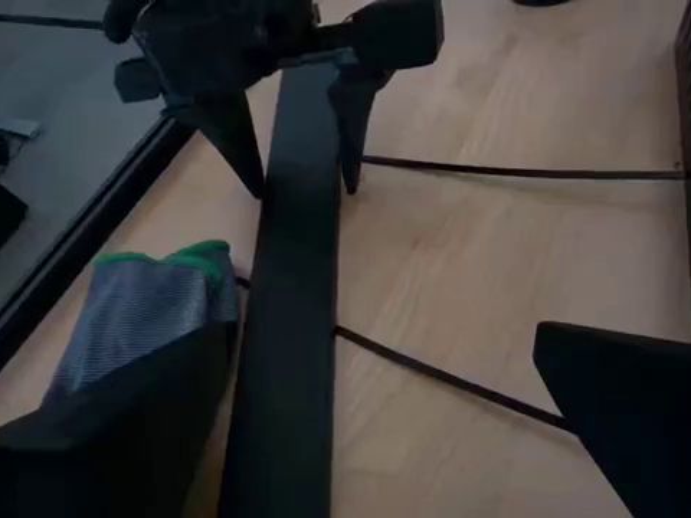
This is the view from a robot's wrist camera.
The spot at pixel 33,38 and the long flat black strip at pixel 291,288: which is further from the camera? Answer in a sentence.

Between the spot at pixel 33,38 and the long flat black strip at pixel 291,288, the more distant from the lens is the spot at pixel 33,38.

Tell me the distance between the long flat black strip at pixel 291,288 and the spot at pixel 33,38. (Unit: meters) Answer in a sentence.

Measured in 3D, the distance from the long flat black strip at pixel 291,288 to the spot at pixel 33,38 is 3.27 meters.

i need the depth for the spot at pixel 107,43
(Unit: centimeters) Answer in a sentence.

Relative to the camera, the spot at pixel 107,43 sits at a depth of 239 centimeters.

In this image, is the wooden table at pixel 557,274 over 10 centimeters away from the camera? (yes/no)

Yes

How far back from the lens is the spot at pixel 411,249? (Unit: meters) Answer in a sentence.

In this image, the depth of the spot at pixel 411,249 is roughly 0.26 meters.

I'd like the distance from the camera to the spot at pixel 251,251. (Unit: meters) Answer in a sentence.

The depth of the spot at pixel 251,251 is 0.29 meters.

